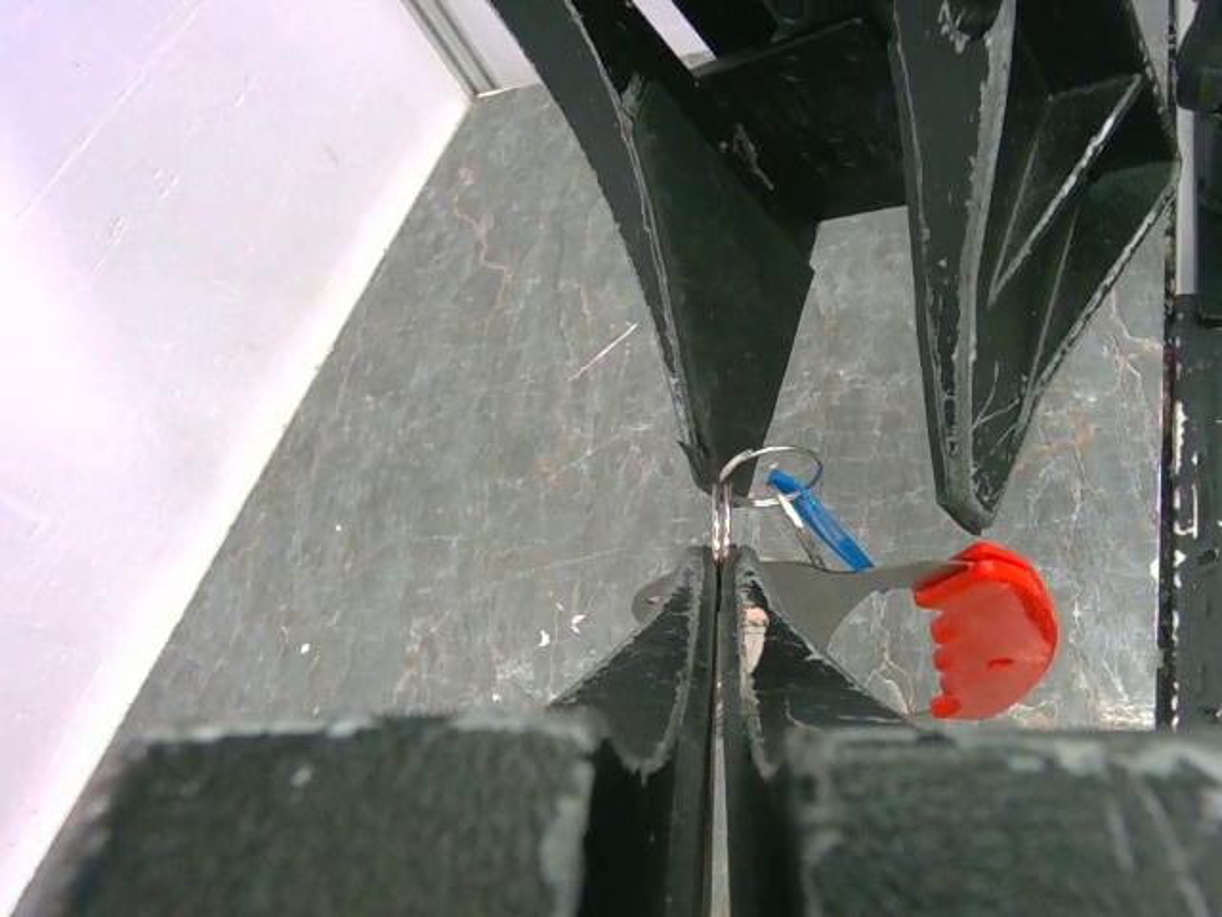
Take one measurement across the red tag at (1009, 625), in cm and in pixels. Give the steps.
Physical size ≈ 2.4 cm
Edges: (933, 637), (1054, 619)
Apparent size = √((1054 − 933)² + (637 − 619)²) = 122 px
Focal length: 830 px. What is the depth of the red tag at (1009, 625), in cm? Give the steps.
Distance from the camera = focal length × physical size / apparent size = 830 × 2.4 / 122 = 16.3 cm
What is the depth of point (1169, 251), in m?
0.51
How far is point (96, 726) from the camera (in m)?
0.62
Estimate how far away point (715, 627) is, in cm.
10.8
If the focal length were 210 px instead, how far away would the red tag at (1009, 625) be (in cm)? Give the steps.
Distance from the camera = focal length × physical size / apparent size = 210 × 2.4 / 122 = 4.1 cm
